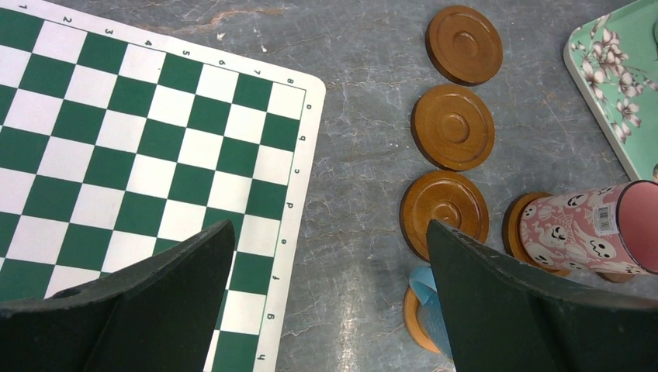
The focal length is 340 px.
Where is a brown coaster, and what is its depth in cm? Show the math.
Location: (453, 131)
Edges: (421, 97), (484, 159)
Span in the image = √((484 - 421)² + (159 - 97)²) = 88 px
Physical span ≈ 10.8 cm
Depth = focal length · physical span / span in the image = 340 · 10.8 / 88 = 41.7 cm
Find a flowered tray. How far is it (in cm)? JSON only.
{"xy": [611, 49], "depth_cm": 50.8}
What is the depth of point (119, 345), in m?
0.069
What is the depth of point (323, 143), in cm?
37.0
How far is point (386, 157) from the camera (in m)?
0.386
